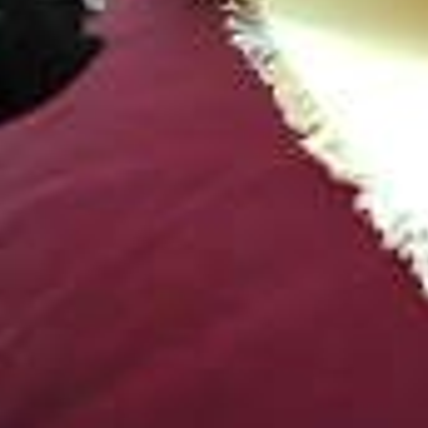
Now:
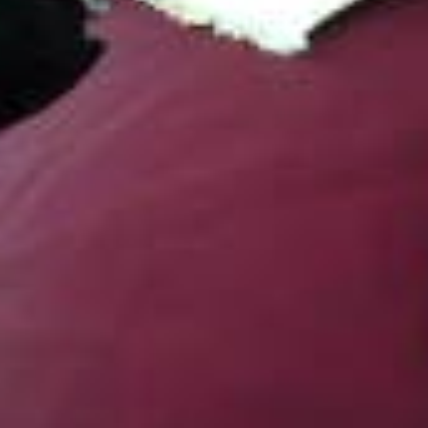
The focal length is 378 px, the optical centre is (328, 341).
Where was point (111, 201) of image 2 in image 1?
out of view
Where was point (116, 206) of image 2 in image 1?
out of view
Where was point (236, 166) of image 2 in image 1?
out of view
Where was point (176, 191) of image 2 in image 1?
out of view
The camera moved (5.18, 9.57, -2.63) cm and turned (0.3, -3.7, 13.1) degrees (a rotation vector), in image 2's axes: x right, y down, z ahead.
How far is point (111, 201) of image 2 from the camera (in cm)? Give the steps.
Match in image 1: out of view, so can't triangulate
Depth: about 10.3 cm
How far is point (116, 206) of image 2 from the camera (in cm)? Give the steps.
Match in image 1: out of view, so can't triangulate
Depth: about 10.2 cm
